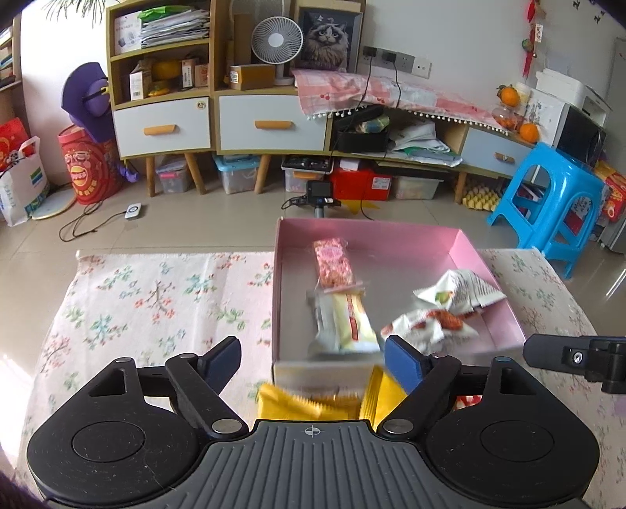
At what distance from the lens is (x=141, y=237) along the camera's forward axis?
85.1 centimetres

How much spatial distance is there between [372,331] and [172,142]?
935 mm

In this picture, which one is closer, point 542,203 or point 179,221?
point 179,221

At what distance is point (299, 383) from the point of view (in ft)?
0.72

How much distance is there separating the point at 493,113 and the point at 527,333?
1.24 metres

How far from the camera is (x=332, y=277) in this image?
0.29 metres

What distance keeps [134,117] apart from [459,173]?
1.28 metres

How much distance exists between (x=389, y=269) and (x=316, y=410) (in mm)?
214

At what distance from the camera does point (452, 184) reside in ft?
3.99

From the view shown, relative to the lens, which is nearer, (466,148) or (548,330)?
(548,330)

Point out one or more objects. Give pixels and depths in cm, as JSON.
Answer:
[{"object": "pink snack bar", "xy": [333, 261], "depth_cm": 30.9}, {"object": "floral cloth", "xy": [157, 298], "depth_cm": 29.4}, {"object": "white-and-yellow packet", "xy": [346, 319], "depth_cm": 27.3}, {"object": "pink box", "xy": [485, 270], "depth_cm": 30.8}]

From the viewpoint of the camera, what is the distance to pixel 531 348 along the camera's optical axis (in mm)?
114

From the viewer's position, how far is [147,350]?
0.811 ft

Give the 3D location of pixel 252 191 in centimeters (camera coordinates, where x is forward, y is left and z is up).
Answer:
(109.3, 23.9, 30.8)

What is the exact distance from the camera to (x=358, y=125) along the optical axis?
2.899 feet

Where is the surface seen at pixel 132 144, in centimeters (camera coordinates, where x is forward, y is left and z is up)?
(81.6, 64.2, 44.4)

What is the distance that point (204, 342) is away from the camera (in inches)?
10.35

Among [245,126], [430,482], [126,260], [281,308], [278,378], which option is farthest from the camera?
[245,126]
